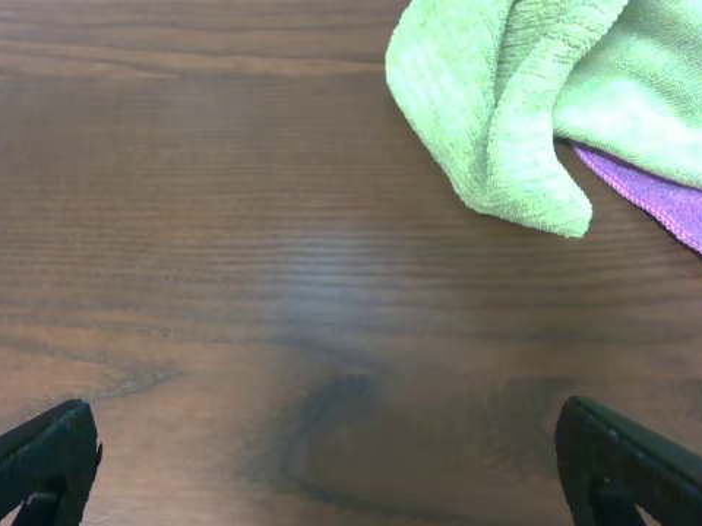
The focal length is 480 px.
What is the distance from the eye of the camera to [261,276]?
8.30 inches

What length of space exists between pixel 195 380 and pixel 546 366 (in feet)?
0.464

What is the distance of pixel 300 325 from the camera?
0.200 metres

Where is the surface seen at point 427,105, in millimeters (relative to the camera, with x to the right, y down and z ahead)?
(38, -78, 238)

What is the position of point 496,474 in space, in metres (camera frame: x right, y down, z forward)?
(0.052, 0.077, 0.175)

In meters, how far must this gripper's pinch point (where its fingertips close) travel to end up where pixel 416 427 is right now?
0.097

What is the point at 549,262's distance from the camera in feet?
0.729

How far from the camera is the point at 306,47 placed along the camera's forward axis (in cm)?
29.4

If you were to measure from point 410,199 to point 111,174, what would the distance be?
15.3 centimetres

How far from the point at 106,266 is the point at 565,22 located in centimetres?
22.4

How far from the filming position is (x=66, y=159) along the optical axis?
24.0 cm

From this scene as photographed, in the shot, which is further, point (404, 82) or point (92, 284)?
point (404, 82)

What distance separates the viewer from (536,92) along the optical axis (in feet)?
0.692

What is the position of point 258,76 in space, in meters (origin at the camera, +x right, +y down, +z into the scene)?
(-0.055, -0.111, 0.278)

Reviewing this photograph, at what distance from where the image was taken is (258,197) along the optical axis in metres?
0.233

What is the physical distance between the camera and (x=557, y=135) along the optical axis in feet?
0.811

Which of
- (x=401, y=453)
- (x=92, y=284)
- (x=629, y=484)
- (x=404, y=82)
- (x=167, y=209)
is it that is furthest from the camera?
(x=404, y=82)

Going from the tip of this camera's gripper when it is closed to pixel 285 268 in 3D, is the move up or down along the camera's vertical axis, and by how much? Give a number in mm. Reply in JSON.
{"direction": "up", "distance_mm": 32}

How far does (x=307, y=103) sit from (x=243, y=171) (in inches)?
2.39

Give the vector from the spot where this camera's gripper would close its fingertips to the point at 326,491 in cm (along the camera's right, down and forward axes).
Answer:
(-0.2, 4.7, 7.4)

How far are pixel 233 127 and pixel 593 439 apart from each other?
0.745ft

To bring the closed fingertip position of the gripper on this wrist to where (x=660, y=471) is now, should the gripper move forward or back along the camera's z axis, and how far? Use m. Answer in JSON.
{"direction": "back", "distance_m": 0.024}

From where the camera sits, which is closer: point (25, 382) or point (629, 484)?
point (629, 484)

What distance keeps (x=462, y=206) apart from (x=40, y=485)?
203 millimetres

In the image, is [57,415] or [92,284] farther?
[92,284]

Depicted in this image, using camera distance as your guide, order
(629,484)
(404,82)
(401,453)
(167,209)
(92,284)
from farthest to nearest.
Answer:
(404,82), (167,209), (92,284), (401,453), (629,484)

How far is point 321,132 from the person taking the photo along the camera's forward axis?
257 millimetres
